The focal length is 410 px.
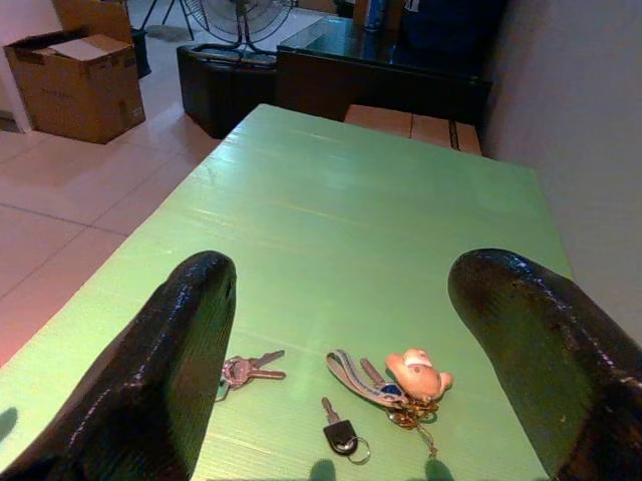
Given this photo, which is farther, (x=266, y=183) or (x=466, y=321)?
(x=266, y=183)

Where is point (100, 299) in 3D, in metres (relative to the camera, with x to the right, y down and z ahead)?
(-0.182, 0.048, 0.329)

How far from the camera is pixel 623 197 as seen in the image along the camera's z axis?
1.252ft

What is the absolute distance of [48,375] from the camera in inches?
10.85

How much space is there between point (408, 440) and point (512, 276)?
0.225 meters

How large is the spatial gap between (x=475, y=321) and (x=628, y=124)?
1.415 feet

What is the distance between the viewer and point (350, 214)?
458mm

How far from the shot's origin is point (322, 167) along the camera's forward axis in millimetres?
529

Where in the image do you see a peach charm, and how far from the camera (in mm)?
(416, 376), 277 mm

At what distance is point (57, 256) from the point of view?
1070 millimetres

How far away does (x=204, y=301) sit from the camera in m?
0.075

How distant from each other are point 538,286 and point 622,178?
1.347ft

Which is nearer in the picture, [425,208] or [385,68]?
[425,208]

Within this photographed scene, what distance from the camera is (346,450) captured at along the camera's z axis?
0.256 metres

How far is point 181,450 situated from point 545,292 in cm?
7.0

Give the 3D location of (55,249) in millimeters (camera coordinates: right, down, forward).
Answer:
(-727, 22, 1088)

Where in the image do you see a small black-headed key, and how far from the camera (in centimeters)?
(342, 433), 26.2 centimeters

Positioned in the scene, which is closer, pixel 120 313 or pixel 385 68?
pixel 120 313

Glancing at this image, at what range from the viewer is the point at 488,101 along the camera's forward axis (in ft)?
3.072
